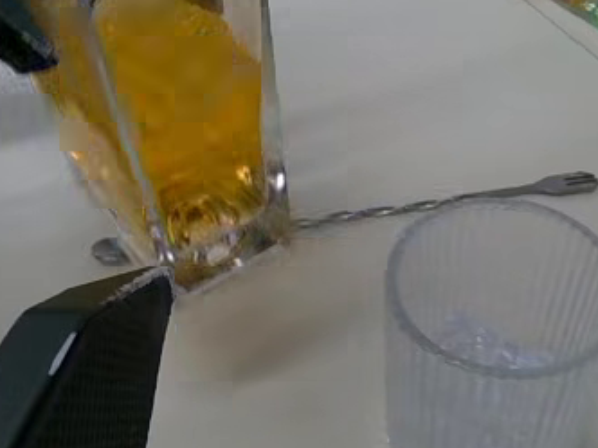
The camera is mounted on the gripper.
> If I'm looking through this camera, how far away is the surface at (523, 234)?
around 220 mm
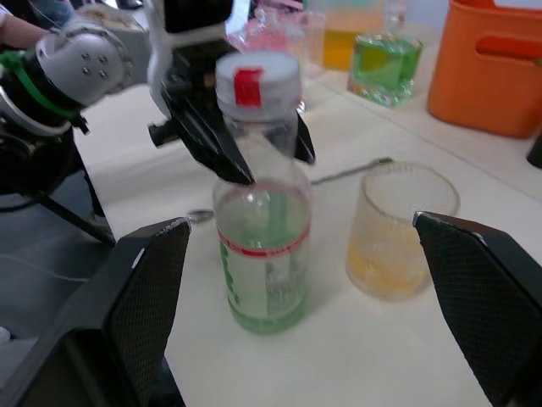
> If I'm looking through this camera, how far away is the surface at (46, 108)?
around 261 mm
